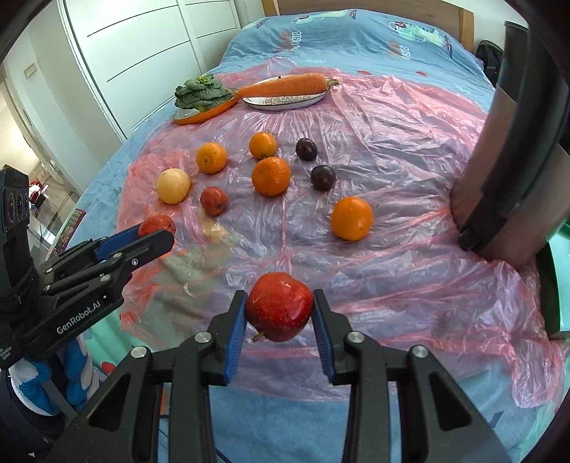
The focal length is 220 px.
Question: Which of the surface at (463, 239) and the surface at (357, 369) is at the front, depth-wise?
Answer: surface at (357, 369)

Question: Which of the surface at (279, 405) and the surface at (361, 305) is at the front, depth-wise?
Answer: surface at (279, 405)

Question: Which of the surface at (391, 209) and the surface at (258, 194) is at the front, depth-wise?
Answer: surface at (391, 209)

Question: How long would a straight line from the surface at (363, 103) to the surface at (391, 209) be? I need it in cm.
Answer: 24.6

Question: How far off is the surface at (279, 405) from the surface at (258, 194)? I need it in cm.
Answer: 21.3

